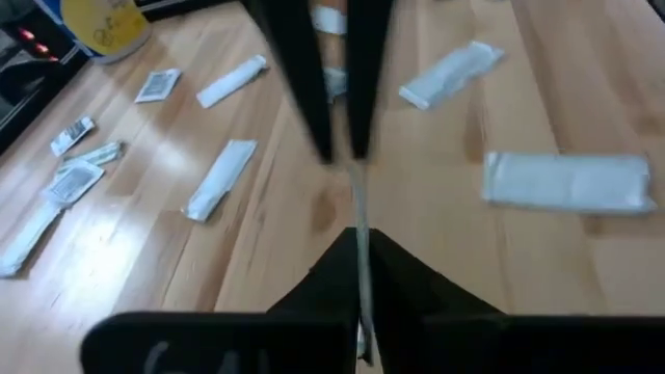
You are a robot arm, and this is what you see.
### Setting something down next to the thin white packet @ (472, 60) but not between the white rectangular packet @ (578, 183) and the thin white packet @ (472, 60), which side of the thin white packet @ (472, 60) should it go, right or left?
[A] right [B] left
B

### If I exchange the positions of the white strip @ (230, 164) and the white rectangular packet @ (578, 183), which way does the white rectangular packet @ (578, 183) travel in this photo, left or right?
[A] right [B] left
B

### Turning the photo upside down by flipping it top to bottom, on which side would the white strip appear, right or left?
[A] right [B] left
B

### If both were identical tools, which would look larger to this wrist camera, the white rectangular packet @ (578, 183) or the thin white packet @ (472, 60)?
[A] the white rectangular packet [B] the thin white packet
A

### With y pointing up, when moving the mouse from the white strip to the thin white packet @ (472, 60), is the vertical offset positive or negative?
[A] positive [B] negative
A

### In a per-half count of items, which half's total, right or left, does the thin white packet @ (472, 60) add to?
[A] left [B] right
B

